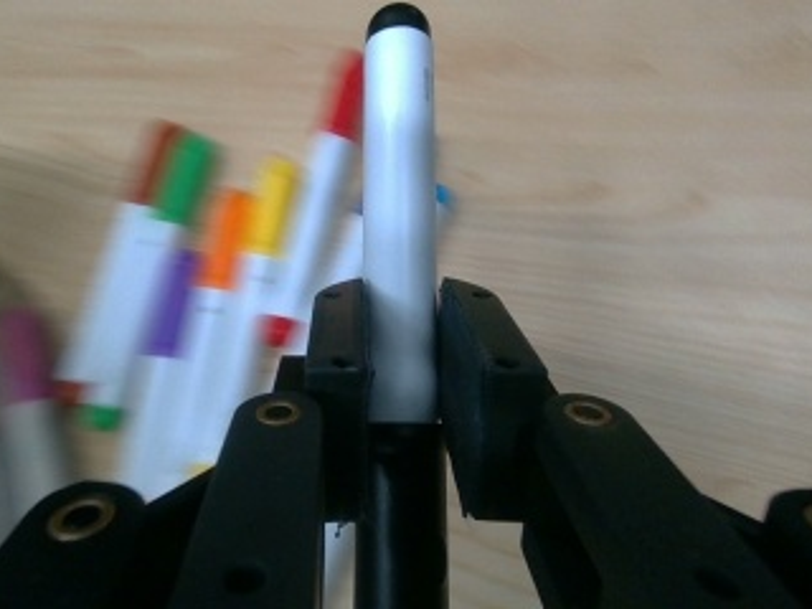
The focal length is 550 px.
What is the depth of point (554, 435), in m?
0.069
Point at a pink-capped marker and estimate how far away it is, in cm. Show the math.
Pixel: (39, 475)
Edges: (4, 414), (54, 406)
Size in the image = √((54 − 4)² + (414 − 406)²) = 51 px
True size ≈ 1.9 cm
Distance = focal length × true size ÷ size in the image = 550 × 1.9 ÷ 51 = 20.5 cm
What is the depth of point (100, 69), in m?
0.308
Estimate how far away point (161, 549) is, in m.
0.064
